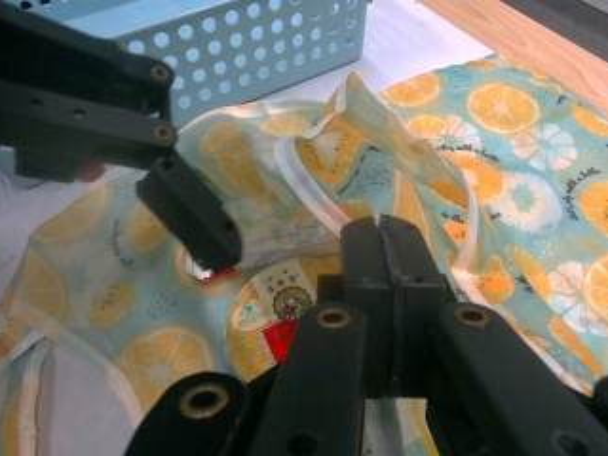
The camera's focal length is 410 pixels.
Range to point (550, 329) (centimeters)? 19.7 cm.
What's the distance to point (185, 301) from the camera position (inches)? 9.0 in.
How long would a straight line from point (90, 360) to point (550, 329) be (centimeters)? 23.0 cm.
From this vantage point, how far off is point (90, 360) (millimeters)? 213 mm.
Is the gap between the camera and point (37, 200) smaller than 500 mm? Yes.
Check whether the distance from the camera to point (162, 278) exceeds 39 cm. No.
